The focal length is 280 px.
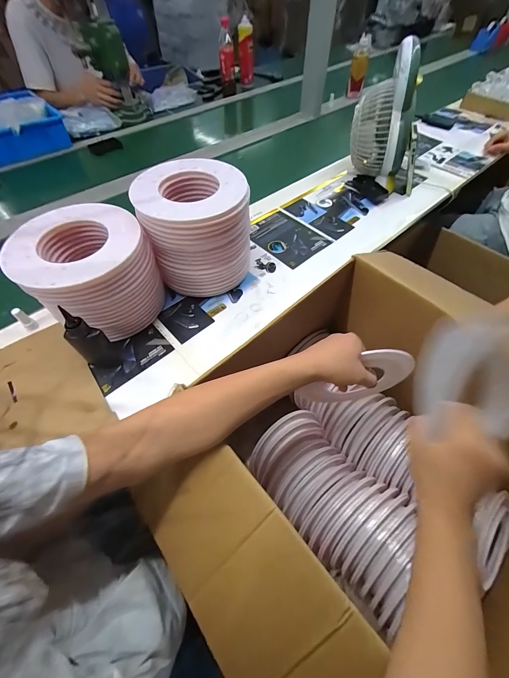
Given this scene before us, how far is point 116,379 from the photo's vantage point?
0.489 metres

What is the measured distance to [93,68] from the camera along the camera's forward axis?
1139 mm

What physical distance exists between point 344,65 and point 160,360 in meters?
1.402

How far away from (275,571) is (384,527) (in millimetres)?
270

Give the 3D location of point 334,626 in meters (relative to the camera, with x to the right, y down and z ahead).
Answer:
(0.083, 0.297, 0.293)

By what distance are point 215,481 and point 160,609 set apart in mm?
215

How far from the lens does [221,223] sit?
1.475 feet

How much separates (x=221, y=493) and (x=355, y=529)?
292mm

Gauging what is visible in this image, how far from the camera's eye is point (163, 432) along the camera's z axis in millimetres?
360

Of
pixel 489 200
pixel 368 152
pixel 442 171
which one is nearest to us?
pixel 368 152

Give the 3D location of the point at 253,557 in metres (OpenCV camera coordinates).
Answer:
(-0.001, 0.271, 0.354)

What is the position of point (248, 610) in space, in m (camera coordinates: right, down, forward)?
(-0.007, 0.333, 0.349)

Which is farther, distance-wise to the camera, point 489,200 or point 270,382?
point 489,200

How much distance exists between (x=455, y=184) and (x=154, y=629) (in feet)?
3.725

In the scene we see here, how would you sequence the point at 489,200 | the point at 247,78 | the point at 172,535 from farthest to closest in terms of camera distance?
the point at 247,78
the point at 489,200
the point at 172,535

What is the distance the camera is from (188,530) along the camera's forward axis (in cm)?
40.9

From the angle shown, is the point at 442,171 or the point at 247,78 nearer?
the point at 442,171

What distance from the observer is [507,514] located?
21.03 inches

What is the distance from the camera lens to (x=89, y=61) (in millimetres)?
1124

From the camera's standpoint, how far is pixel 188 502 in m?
0.412

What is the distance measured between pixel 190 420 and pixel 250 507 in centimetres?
13.4

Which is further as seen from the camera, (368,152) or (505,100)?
(505,100)

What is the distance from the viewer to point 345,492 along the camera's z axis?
21.55 inches
